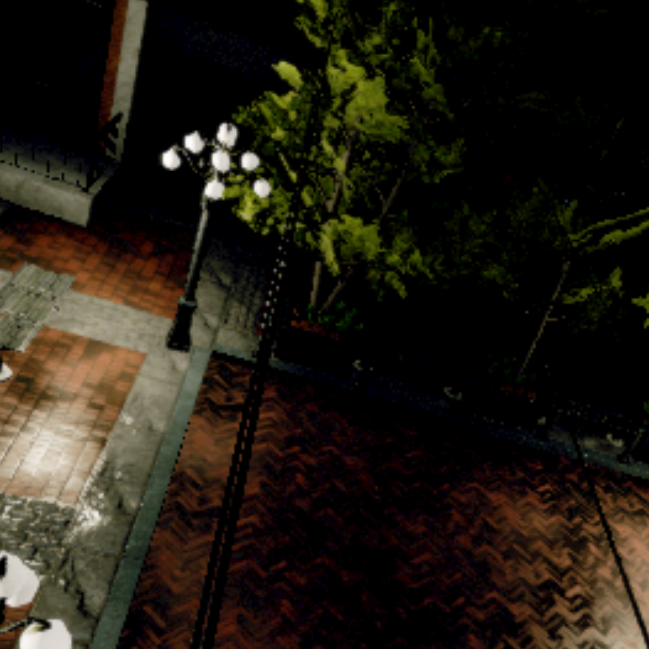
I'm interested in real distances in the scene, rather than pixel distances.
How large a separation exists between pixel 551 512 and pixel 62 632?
1004cm

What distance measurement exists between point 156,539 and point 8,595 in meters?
5.39

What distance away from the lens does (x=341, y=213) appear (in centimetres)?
1401

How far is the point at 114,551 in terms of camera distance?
9561mm

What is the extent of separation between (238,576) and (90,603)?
1754mm

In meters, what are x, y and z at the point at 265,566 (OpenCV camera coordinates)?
(-0.73, 3.12, 10.12)

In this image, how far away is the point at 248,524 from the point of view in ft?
35.2

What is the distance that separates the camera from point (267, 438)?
1252cm

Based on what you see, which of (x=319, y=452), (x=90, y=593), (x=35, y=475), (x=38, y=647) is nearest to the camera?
(x=38, y=647)

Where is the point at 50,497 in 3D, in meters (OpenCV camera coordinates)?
(-3.18, 2.14, 10.12)

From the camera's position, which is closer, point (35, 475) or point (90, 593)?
point (90, 593)

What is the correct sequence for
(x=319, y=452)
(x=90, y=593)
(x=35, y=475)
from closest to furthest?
(x=90, y=593)
(x=35, y=475)
(x=319, y=452)

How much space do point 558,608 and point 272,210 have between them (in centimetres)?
747

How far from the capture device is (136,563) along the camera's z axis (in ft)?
31.0

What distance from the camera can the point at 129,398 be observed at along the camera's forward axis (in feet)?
40.1

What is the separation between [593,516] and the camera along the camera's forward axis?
516 inches

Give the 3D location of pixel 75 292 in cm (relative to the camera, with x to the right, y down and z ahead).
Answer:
(-391, -38, 1432)

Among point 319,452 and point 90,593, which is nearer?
point 90,593

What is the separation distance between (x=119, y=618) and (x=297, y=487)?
3.52 meters

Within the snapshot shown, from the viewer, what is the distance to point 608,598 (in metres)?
11.3

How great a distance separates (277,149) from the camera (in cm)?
1302

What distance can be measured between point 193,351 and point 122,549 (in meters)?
4.69
